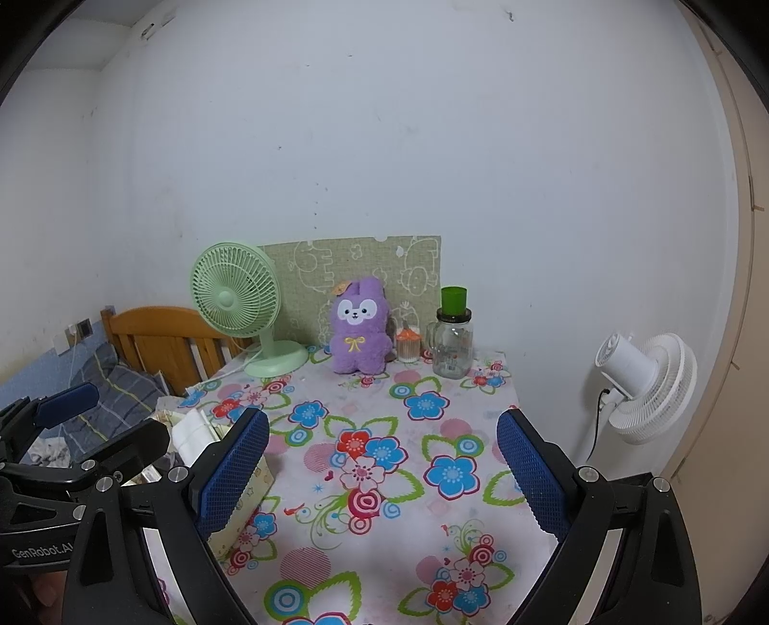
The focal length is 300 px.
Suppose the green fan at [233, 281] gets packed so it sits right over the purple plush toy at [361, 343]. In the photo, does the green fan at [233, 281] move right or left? Right.
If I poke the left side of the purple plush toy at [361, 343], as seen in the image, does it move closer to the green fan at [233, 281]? No.
